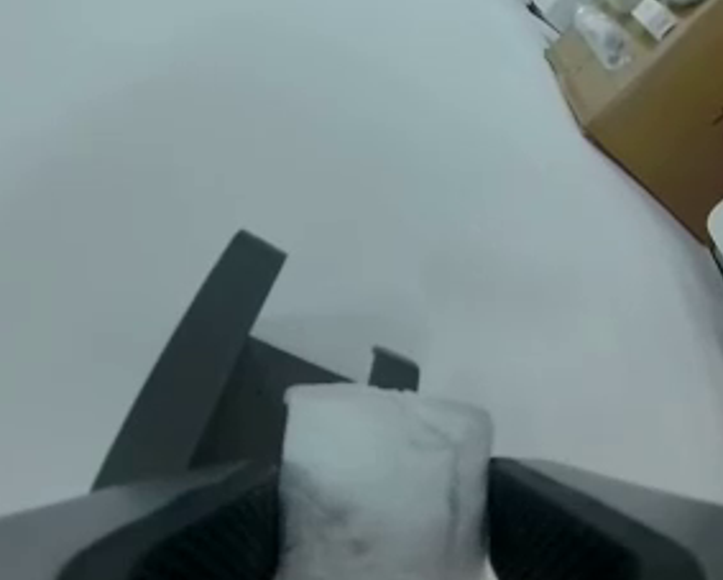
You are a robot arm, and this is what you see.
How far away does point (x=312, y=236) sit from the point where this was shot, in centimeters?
26.2cm
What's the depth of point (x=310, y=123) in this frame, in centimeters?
32.2cm
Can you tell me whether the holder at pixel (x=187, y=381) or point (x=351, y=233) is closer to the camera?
The holder at pixel (x=187, y=381)
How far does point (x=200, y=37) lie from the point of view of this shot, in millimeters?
321mm
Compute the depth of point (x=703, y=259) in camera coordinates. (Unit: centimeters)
74.0cm
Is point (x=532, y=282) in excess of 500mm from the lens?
Nope
